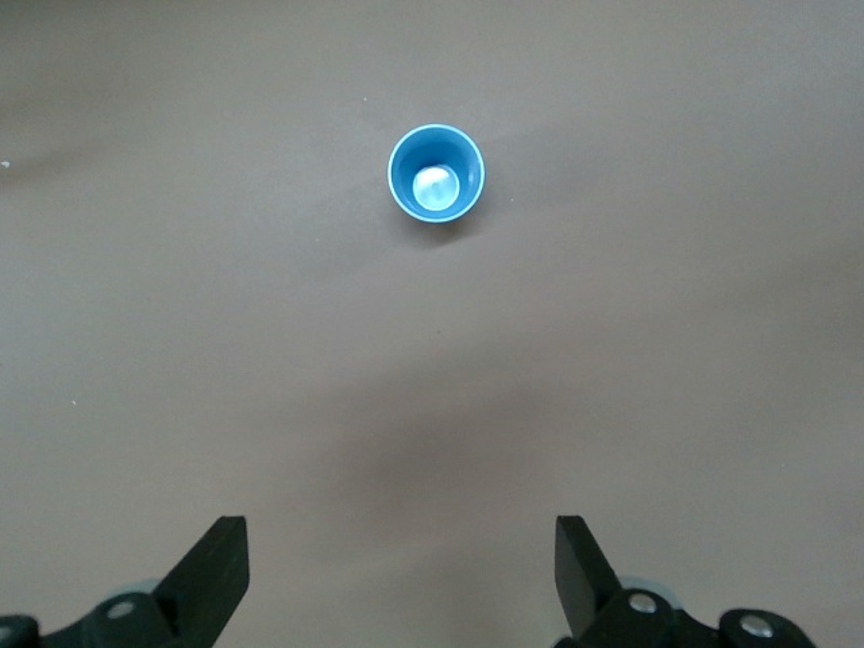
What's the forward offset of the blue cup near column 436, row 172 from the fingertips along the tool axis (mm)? I'd say 376mm.
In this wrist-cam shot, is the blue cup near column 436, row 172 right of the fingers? yes
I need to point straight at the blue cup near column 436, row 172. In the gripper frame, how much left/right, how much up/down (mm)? Move 10mm right and 188mm up.
